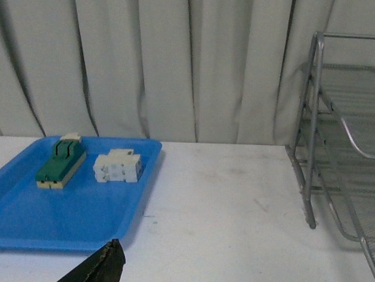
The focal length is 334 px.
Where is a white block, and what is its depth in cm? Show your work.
Pixel: (118, 166)
Edges: (93, 165), (141, 165)
Size in the image = 141 − 93 = 48 px
Real size ≈ 8.4 cm
Depth = focal length × real size / size in the image = 334 × 8.4 / 48 = 58.4 cm
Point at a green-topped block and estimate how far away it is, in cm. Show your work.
Pixel: (60, 162)
Edges: (50, 156), (75, 171)
Size in the image = √((75 − 50)² + (171 − 156)²) = 29 px
Real size ≈ 5.6 cm
Depth = focal length × real size / size in the image = 334 × 5.6 / 29 = 64.5 cm
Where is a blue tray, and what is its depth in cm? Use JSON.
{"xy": [6, 220], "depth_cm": 51.0}
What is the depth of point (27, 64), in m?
0.647
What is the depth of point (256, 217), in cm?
53.6
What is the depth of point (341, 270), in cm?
44.4
